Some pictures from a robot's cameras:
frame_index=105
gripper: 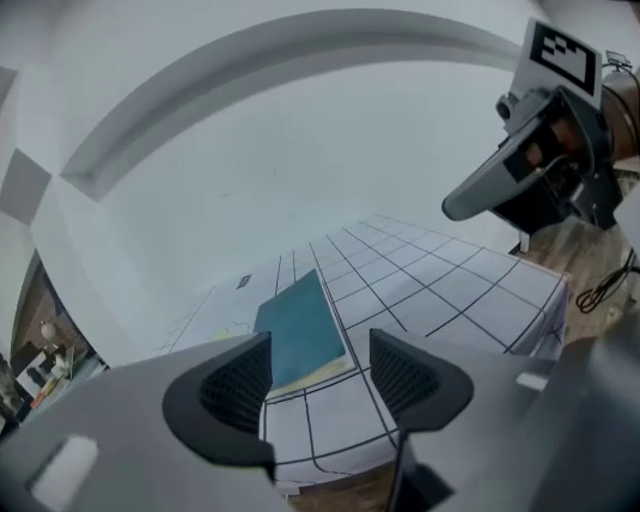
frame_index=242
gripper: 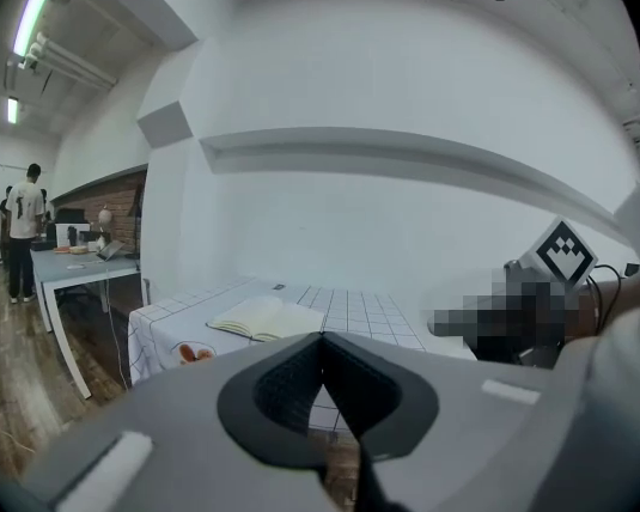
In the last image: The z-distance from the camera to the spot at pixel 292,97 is 65.1 cm.
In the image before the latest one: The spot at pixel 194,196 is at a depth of 54.2 cm.
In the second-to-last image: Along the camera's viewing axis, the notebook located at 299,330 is 22.3 cm out.
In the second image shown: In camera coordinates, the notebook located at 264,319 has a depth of 47.4 cm.
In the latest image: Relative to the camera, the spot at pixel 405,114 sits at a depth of 59.2 cm.
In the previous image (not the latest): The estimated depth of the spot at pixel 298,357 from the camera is 18.6 cm.
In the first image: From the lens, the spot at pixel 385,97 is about 52.8 cm away.
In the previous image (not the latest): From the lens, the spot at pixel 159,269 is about 59.2 cm away.
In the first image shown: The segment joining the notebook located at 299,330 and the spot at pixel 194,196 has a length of 60.1 cm.
